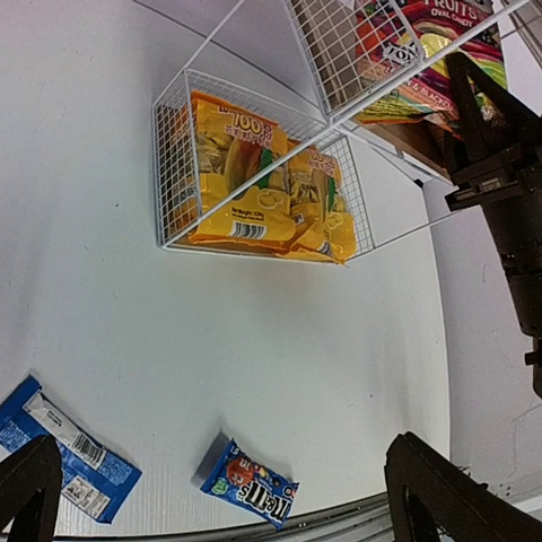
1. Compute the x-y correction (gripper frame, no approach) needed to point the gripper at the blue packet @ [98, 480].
Left: 11.0 cm, then down: 20.4 cm
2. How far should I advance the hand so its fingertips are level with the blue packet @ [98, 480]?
11.7 cm
